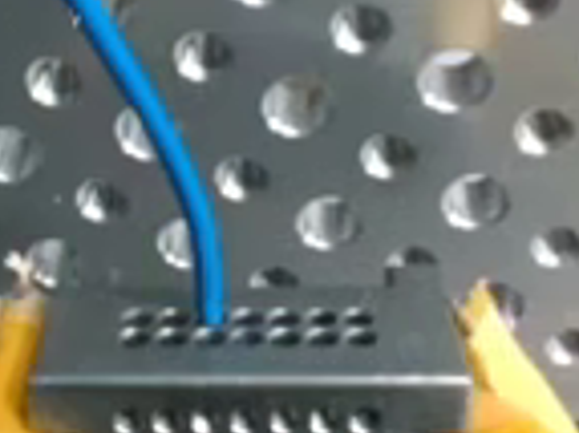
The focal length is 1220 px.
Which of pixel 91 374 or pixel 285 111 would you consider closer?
pixel 91 374

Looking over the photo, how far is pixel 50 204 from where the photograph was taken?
168 millimetres

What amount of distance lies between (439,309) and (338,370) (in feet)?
0.052

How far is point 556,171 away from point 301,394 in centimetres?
6.4

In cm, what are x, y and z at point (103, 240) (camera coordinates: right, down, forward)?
(-2.7, 0.3, 17.3)

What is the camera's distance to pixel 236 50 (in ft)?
0.497

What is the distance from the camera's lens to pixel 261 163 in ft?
0.536

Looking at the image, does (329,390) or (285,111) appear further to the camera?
(285,111)

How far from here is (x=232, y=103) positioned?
0.514ft

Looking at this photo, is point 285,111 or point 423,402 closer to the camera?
point 423,402

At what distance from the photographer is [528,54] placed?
0.151 m

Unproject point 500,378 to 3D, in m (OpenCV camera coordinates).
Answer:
(0.021, 0.016, 0.122)

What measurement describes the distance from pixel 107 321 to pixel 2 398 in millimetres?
13

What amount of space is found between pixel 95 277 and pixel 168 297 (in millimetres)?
53

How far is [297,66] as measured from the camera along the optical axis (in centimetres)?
15.3

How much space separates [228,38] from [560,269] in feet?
0.194

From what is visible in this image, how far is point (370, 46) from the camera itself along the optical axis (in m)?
0.151

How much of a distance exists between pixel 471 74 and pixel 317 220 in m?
0.031

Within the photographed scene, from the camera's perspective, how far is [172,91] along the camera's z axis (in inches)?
6.13

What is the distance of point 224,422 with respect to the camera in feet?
0.377

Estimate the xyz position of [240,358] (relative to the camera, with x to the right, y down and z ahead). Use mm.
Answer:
(-5, 14, 117)
